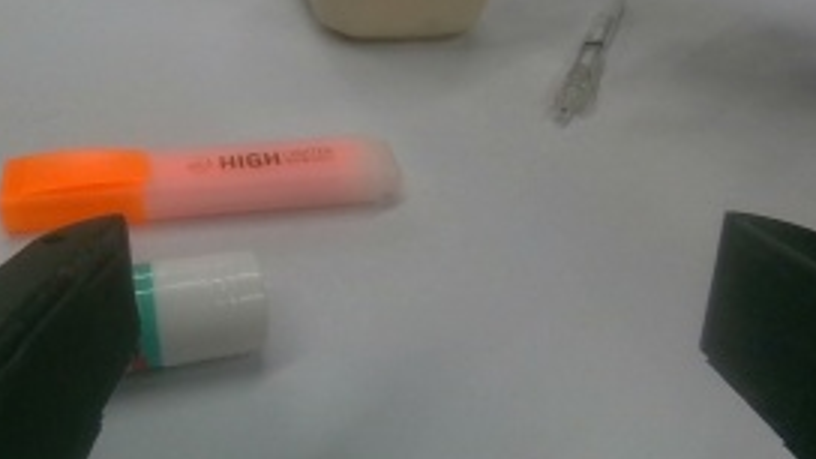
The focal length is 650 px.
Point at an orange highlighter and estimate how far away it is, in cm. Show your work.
Location: (64, 187)
Edge pixels: (195, 151), (201, 214)
Span in the image = sqrt((201 - 195)^2 + (214 - 151)^2) = 63 px
Actual span ≈ 2.0 cm
Depth = focal length * actual span / span in the image = 650 * 2.0 / 63 = 20.6 cm
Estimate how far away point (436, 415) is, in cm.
16.8
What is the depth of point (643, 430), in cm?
17.3
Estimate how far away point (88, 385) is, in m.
0.076
